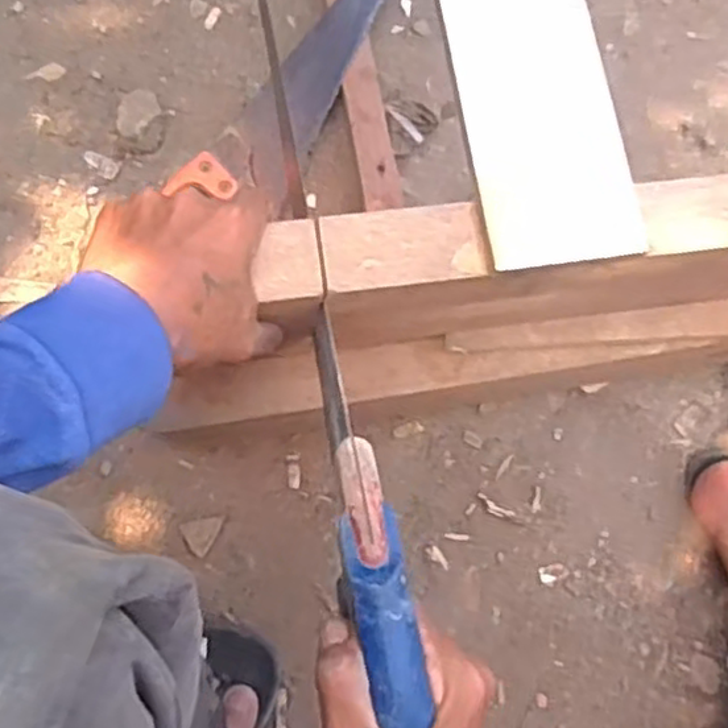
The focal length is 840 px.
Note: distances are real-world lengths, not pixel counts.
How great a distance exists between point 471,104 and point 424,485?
14.41 inches

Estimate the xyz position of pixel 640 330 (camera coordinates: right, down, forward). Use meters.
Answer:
(0.198, -0.026, 0.619)

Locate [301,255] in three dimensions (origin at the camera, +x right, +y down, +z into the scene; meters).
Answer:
(-0.035, -0.061, 0.459)

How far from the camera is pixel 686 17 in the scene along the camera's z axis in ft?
2.781

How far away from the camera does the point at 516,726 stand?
2.314 ft

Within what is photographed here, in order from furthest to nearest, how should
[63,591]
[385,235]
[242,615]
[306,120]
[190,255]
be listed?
[306,120]
[242,615]
[385,235]
[190,255]
[63,591]

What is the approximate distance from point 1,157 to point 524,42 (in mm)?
507

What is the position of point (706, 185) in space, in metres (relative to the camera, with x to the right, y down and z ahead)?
(0.199, -0.105, 0.497)

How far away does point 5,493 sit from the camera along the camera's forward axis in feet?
0.898

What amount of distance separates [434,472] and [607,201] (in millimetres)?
335

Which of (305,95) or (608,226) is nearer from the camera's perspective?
(608,226)

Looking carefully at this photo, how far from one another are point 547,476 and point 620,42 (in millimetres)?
443

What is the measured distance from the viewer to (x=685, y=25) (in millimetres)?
846

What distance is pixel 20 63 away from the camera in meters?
0.777

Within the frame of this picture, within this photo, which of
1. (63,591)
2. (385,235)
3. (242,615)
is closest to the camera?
(63,591)

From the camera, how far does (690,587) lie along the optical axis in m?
0.744

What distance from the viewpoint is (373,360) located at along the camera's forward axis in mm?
611

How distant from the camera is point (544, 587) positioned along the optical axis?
2.422 ft

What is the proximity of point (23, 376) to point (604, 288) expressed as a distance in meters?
0.366

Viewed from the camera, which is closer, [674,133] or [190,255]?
[190,255]

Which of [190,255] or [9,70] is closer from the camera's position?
[190,255]

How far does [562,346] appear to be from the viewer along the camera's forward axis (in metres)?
0.613

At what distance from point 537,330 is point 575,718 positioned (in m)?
0.328
